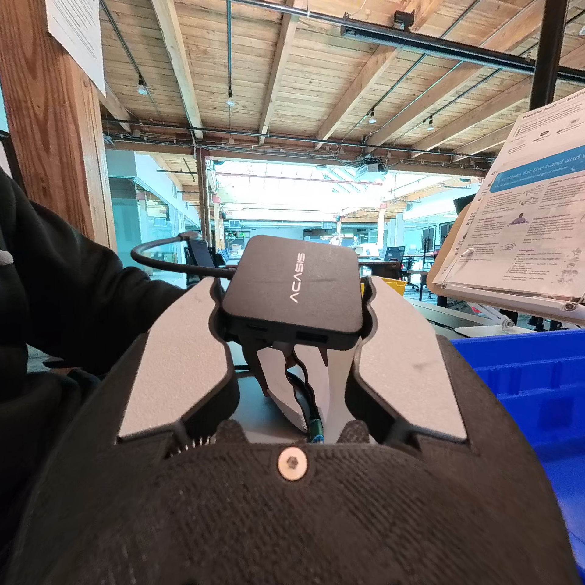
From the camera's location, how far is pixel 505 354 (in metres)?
0.209

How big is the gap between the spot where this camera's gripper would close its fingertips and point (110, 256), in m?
0.366

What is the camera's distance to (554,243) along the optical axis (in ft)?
1.234

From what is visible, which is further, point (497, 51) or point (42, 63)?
point (497, 51)

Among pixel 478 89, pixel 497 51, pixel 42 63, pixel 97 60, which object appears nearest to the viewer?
pixel 42 63

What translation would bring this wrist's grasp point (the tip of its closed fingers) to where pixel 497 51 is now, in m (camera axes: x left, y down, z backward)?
(-2.279, -2.675, -2.590)

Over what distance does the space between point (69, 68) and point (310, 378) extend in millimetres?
1091

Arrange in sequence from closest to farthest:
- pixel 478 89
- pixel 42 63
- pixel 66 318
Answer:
pixel 66 318, pixel 42 63, pixel 478 89

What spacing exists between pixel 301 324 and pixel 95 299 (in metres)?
0.360

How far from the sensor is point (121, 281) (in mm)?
366

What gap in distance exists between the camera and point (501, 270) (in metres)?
0.426

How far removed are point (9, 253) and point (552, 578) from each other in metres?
0.412

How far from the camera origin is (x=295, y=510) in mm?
44

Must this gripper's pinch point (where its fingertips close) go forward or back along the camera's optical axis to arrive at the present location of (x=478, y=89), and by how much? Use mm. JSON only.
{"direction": "forward", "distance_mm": 3766}

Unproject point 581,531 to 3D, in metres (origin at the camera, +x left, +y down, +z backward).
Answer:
(-0.182, 0.151, -0.155)

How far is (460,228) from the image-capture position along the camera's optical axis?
546 millimetres

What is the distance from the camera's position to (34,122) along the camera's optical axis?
2.315 ft

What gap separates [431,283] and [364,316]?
20.61 inches

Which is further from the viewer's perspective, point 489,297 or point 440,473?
point 489,297

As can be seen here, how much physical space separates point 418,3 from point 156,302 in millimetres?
3823

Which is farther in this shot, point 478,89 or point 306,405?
point 478,89

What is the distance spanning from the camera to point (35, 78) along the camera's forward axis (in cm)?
69.2

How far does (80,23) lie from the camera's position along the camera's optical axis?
77.0cm

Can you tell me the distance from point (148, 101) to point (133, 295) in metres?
5.299

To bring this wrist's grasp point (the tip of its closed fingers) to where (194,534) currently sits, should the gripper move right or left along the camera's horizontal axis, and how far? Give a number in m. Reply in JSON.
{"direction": "left", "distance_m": 0.017}

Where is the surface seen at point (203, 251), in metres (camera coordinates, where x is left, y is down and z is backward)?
(0.588, -0.272, -1.631)

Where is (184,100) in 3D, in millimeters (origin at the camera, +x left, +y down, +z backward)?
(1611, -2852, -3650)
